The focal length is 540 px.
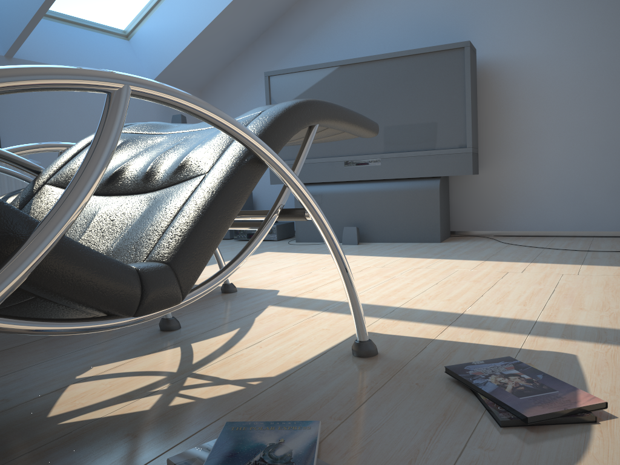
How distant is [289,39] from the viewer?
5.01 m

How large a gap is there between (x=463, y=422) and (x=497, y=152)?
11.4 ft

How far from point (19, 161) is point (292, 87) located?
326 centimetres

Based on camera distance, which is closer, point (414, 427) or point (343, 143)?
point (414, 427)

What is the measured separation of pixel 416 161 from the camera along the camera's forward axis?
407cm

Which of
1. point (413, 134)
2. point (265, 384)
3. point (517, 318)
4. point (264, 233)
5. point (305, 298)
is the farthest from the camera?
point (413, 134)

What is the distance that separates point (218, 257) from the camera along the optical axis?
2.46m

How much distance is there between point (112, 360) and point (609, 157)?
3.62 meters

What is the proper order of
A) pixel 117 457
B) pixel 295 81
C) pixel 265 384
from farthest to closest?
pixel 295 81
pixel 265 384
pixel 117 457

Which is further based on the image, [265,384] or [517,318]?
[517,318]

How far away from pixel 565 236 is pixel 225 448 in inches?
145

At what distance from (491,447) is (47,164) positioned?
13.2ft

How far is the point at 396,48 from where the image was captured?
451cm

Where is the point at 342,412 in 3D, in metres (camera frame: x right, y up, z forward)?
(0.07, -0.39, 1.16)

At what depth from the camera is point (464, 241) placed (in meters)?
4.04

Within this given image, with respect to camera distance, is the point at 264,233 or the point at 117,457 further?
the point at 264,233

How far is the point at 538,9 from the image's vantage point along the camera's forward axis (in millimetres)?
3941

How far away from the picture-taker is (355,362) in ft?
4.83

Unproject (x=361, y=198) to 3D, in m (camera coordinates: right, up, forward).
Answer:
(0.41, 0.27, 4.25)

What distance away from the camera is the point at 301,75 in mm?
4410

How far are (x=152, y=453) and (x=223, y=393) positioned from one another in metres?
0.30

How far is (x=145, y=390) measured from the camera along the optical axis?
4.41ft

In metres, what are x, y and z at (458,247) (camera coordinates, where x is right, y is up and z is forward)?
(1.02, -0.11, 3.69)
